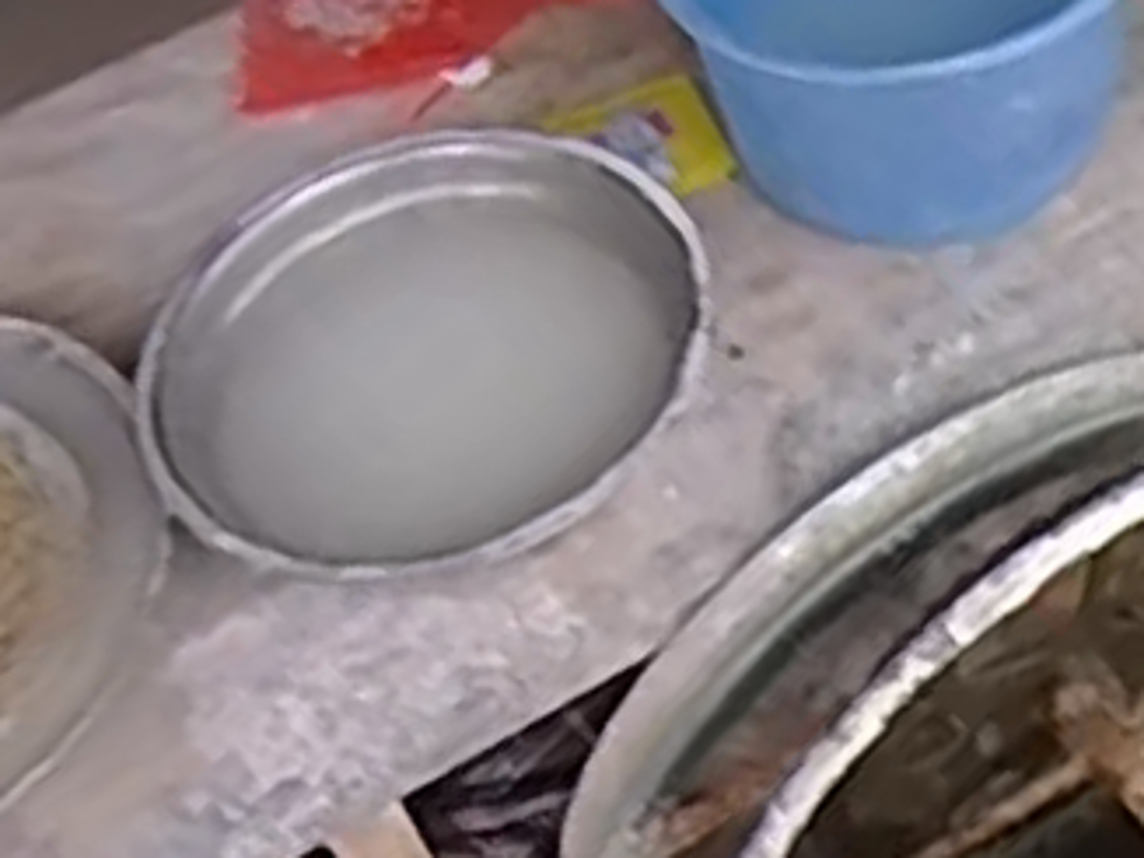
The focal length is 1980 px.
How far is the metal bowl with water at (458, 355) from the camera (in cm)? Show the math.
Edge pixels: (139, 358), (705, 358)
True size: about 19.6 cm
Size in the image = 705 - 139 = 566 px
Depth = focal length * true size / size in the image = 1980 * 19.6 / 566 = 68.6 cm
